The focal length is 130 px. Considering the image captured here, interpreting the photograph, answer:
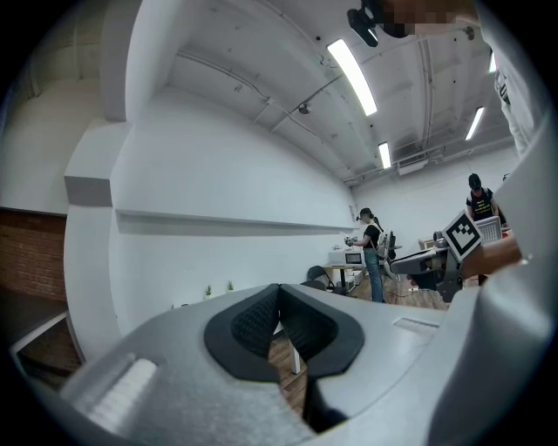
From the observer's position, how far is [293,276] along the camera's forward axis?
6.022 ft

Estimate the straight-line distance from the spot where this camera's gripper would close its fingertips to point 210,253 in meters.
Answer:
1.279

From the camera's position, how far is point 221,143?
1.345 metres

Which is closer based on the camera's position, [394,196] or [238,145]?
[238,145]

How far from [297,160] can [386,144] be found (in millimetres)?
1939

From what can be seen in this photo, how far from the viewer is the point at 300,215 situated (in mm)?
2018

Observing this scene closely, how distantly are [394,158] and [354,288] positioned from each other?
4273mm

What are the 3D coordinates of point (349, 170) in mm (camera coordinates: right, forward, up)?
(2034, 3402, 1495)

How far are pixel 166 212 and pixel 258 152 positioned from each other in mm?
1397

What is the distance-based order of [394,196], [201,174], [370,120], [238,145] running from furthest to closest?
[394,196], [370,120], [238,145], [201,174]

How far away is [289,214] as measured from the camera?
1.841 meters

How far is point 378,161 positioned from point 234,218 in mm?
4633

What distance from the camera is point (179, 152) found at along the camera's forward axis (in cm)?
99.0

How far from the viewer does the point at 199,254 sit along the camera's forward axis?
1094 millimetres

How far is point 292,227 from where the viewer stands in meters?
2.072

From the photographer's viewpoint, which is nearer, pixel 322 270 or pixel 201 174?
pixel 201 174

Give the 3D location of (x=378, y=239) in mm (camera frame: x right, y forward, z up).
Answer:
(1741, 1961, -319)

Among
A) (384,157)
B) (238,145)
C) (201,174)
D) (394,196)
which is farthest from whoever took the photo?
(394,196)

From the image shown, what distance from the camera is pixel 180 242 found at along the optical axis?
3.307 ft

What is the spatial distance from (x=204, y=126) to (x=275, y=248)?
5.819 ft

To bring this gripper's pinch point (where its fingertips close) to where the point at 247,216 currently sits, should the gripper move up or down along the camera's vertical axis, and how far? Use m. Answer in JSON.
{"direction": "up", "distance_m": 0.110}

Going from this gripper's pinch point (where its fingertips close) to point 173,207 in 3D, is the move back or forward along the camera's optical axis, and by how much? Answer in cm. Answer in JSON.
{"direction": "forward", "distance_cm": 78.7}

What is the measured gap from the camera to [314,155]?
2.928m

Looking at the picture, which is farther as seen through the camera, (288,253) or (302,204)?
(302,204)

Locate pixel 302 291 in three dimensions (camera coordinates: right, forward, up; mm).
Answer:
(18, 91, -52)

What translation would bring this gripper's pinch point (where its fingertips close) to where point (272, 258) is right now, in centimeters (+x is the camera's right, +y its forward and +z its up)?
(-9.1, 155.2, -42.1)

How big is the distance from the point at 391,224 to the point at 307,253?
3.821 metres
